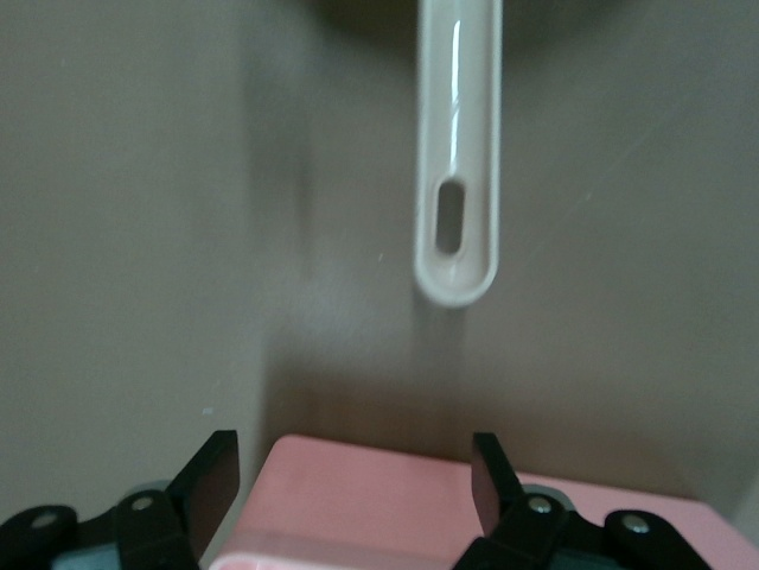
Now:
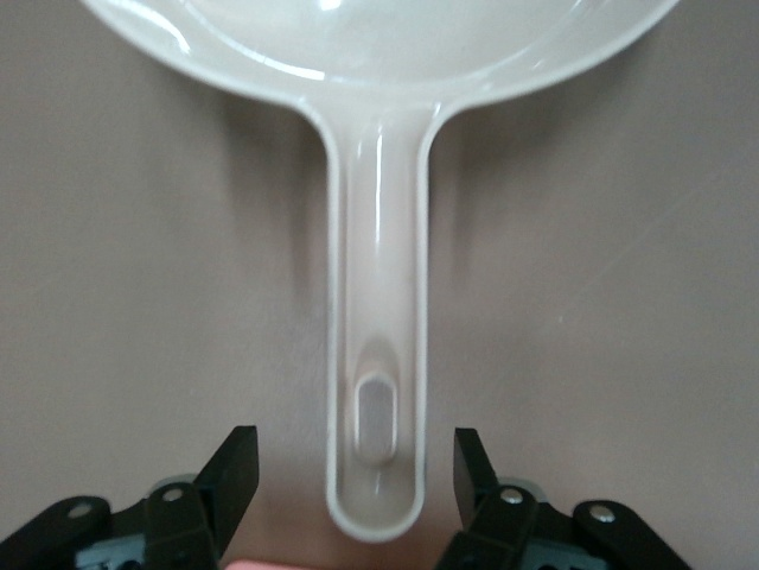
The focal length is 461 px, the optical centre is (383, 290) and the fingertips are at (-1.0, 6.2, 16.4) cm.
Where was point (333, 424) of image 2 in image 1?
[422, 210]
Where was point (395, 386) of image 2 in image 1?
[467, 189]
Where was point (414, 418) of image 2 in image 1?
[486, 213]
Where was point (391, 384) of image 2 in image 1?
[465, 185]
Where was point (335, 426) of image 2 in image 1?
[423, 212]
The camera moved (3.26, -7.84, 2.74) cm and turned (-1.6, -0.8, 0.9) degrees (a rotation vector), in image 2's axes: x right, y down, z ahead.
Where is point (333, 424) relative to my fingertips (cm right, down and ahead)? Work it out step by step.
In image 1: (422, 210)
Lens distortion: small
With the camera's turn undone = (422, 210) rotated by (1.6, 0.8, -0.9) degrees = (427, 196)
Parallax in y = 196 - 424 = -228 px
Pixels from centre = 196 - 290 = -94 px
Depth = (focal length × move down - pixels from centre × move ahead) / parallax = (461 × (-7.84) - (-94) × 2.74) / (-228) = (-3614.24 - (-257.56)) / (-228) = -3356.68 / (-228) = 14.7 cm
Right of the camera = (x - centre x) × depth / focal length = (333 - 383) × 14.7 / 461 = -1.6 cm
Down from the camera = (y - centre y) × depth / focal length = (424 - 290) × 14.7 / 461 = 4.3 cm
Offset = (right, down, depth) - fingertips = (-1.6, 4.3, 14.7) - (-1.0, 6.2, 16.4) = (-0.6, -1.9, -1.7) cm
Between the fingers? no
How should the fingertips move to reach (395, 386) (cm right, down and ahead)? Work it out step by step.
In image 1: (467, 189)
Lens distortion: small
With the camera's turn undone = (467, 189) rotated by (1.6, 0.8, -0.9) degrees = (473, 174)
Parallax in y = 174 - 386 = -212 px
Pixels from centre = 174 - 290 = -116 px
Depth = (focal length × move down - pixels from centre × move ahead) / parallax = (461 × (-7.84) - (-116) × 2.74) / (-212) = (-3614.24 - (-317.84)) / (-212) = -3296.4 / (-212) = 15.5 cm
Right of the camera = (x - centre x) × depth / focal length = (395 - 383) × 15.5 / 461 = 0.4 cm
Down from the camera = (y - centre y) × depth / focal length = (386 - 290) × 15.5 / 461 = 3.2 cm
Offset = (right, down, depth) - fingertips = (0.4, 3.2, 15.5) - (-1.0, 6.2, 16.4) = (1.4, -3.0, -0.9) cm
Between the fingers? no
